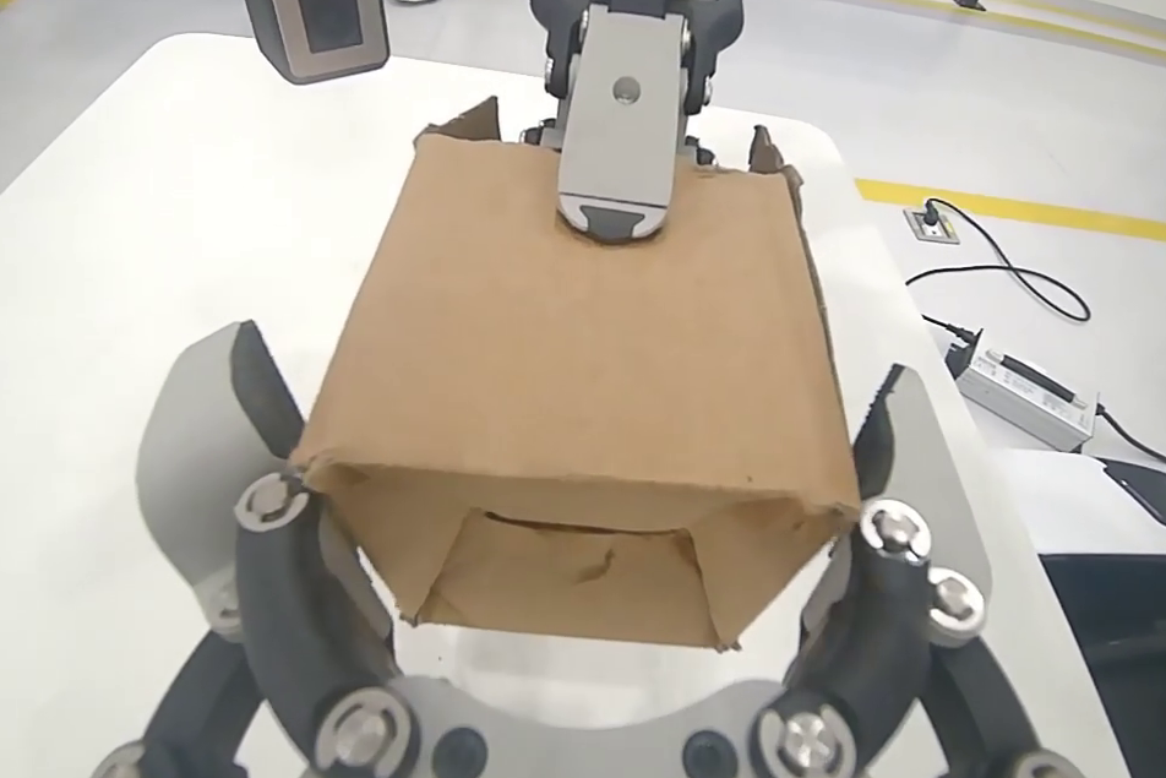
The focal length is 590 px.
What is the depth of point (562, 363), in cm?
9.2
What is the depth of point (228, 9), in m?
1.82
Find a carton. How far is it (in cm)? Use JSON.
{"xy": [588, 352], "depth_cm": 9.4}
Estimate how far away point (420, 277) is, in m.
0.10
